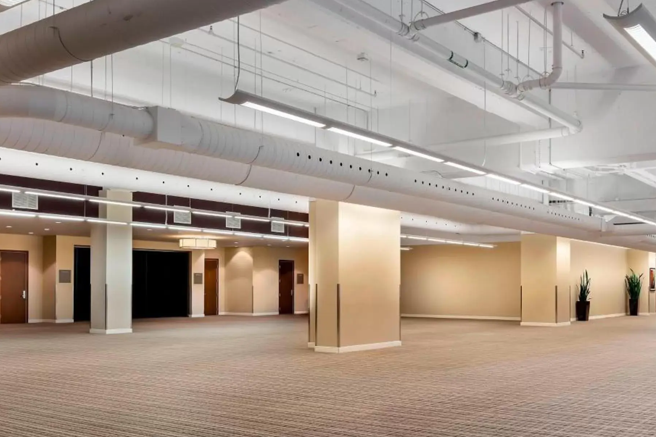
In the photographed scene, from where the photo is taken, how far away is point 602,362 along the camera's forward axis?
1137cm

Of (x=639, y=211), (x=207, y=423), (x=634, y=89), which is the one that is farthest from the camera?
(x=639, y=211)

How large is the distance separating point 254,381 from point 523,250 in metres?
15.2

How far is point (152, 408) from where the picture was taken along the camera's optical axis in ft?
24.5

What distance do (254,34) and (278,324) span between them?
44.7ft

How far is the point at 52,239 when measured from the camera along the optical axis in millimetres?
24513

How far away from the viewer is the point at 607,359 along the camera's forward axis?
11.9 m

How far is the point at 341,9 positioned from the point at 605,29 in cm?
383

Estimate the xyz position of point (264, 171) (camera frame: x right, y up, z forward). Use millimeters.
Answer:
(-940, 701, 11009)

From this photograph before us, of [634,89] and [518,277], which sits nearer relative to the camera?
[634,89]

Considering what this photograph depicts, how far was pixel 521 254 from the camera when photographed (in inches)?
950

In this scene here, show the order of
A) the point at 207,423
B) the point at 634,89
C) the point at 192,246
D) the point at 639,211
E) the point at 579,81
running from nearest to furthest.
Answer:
the point at 207,423, the point at 634,89, the point at 579,81, the point at 639,211, the point at 192,246

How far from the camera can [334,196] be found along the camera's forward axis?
40.4 feet

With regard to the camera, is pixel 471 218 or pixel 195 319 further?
pixel 195 319

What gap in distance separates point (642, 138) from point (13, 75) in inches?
343

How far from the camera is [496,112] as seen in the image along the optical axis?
1094 cm

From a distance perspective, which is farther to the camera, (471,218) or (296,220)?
(296,220)

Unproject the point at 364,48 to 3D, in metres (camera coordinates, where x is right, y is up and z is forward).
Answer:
(0.42, 1.91, 8.27)

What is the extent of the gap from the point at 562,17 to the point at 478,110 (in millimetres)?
4297

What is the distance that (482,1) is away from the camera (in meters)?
7.99

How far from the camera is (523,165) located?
42.1ft

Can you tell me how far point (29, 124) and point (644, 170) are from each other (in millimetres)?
11650

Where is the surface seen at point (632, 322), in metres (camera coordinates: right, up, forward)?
(10.02, -3.42, 23.46)
